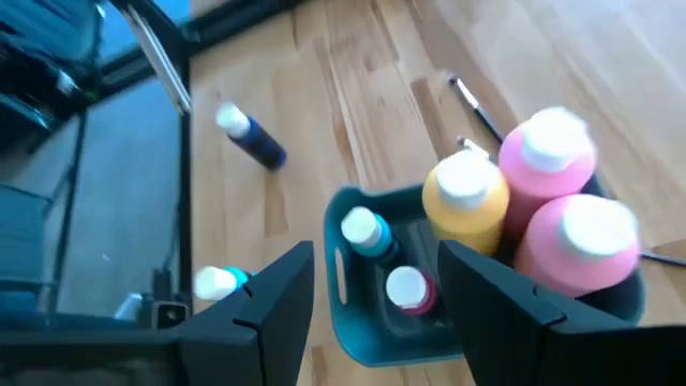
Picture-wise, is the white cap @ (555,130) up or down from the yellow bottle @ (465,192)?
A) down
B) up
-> B
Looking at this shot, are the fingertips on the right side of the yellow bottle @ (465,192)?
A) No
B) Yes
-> A
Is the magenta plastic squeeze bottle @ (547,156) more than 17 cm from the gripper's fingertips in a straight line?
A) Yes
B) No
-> B
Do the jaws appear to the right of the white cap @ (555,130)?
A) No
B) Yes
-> A
